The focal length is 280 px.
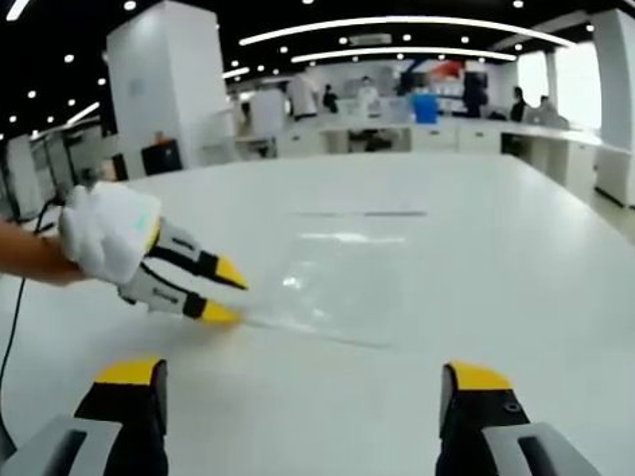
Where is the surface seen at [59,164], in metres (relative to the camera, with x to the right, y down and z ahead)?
(-4.955, -1.369, 3.660)

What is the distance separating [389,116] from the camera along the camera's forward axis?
94.02 inches

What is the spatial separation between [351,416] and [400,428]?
0.127ft

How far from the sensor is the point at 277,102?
2.248 meters

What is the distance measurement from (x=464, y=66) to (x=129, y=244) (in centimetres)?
674.4

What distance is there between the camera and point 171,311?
240mm

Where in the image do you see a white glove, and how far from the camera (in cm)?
(109, 235), 15.7 cm

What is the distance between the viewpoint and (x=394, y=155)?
3.473ft

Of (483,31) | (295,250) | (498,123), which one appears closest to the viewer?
(295,250)

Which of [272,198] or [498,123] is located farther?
[498,123]

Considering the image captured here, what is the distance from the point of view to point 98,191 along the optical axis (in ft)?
0.532

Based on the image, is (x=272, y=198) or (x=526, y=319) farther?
(x=272, y=198)

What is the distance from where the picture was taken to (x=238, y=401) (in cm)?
20.3

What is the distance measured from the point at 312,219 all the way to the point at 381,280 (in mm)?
233

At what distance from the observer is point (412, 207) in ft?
1.794

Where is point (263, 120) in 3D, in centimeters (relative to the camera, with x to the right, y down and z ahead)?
(-47.1, -103.3, 231.3)

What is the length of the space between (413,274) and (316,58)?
19.552ft

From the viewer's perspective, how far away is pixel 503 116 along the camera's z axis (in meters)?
2.932
